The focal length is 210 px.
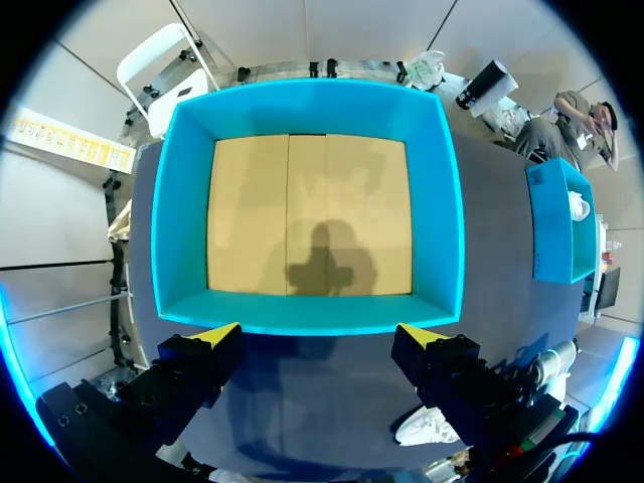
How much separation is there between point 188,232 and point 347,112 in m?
0.299

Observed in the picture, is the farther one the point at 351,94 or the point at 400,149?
the point at 400,149

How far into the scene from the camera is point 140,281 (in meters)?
0.342

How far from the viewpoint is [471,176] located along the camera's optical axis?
0.347m

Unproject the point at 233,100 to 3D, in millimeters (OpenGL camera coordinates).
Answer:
(-118, 201, -224)

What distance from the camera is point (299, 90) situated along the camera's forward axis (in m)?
0.218

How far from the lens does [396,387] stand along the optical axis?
34.5 centimetres

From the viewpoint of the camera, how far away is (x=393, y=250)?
340 millimetres

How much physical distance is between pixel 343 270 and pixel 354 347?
143mm

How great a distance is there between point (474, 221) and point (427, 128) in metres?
0.222

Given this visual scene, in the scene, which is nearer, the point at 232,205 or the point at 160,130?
the point at 232,205

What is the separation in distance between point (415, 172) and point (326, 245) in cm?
19.2

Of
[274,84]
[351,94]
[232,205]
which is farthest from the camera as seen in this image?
[232,205]

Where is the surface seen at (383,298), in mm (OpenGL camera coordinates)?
(100, -82, -319)

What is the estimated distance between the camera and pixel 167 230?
0.226 metres

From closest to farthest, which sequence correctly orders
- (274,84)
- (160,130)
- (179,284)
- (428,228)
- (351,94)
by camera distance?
(274,84) < (351,94) < (179,284) < (428,228) < (160,130)

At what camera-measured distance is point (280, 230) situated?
339 millimetres

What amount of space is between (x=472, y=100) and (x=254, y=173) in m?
1.751

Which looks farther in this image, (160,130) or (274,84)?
(160,130)

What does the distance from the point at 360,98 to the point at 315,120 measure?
0.290 ft

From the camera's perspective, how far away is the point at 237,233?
1.109ft

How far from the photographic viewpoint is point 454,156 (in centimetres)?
20.7

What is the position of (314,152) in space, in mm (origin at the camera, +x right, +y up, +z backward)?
(-10, 160, -339)
